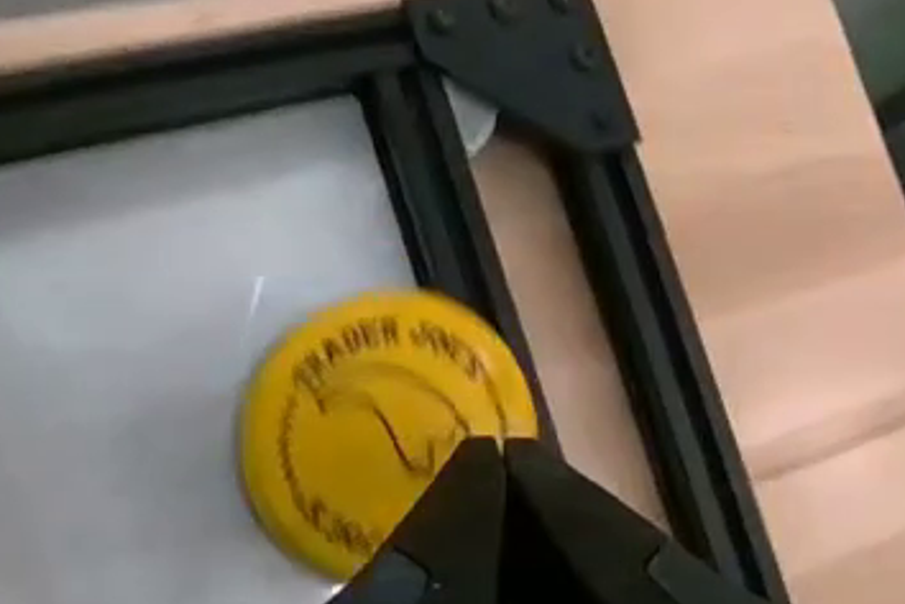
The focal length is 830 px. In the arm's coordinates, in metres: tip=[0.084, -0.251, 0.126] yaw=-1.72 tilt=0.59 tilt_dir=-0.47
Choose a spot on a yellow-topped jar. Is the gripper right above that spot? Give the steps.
Yellow-topped jar: pixel (379, 431)
Going straight down, the gripper lands at: (381, 487)
Offset right in the image: about -0.001 m
Offset up in the image: about 0.014 m
Image right, in the arm's axes = (cos(yaw), sin(yaw)) = (cos(-1.72), sin(-1.72)) = (-0.149, -0.989)
Image up, in the arm's axes = (-sin(yaw), cos(yaw)) = (0.989, -0.149)
Move = offset right * image right + offset up * image up = -0.001 * (-0.149, -0.989) + 0.014 * (0.989, -0.149) = (0.014, -0.001) m
Goal = tip + move = (0.084, -0.251) + (0.014, -0.001) = (0.098, -0.252) m
Distance to move = sqrt(0.014^2 + (-0.001)^2) = 0.014 m
Lined up (within 0.02 m)? 0.014 < 0.02, so yes
